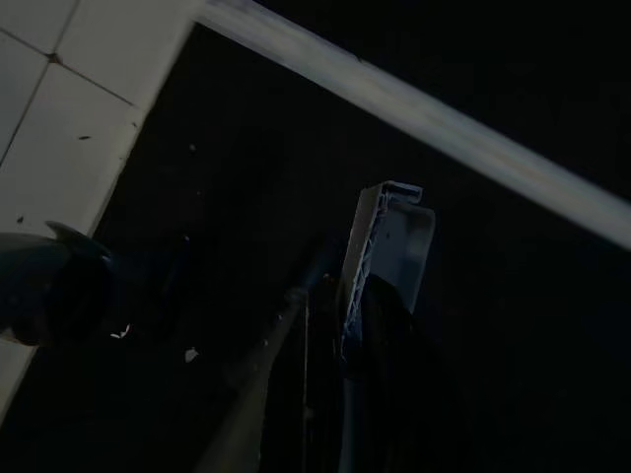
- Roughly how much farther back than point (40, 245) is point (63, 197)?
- 341 mm.
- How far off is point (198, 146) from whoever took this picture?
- 644 mm.
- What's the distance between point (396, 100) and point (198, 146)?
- 329 mm.
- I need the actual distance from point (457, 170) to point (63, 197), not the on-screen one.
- 659 mm.
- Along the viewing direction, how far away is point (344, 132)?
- 659 mm.
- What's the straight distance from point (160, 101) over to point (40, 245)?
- 390 mm.
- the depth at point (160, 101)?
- 644 mm.
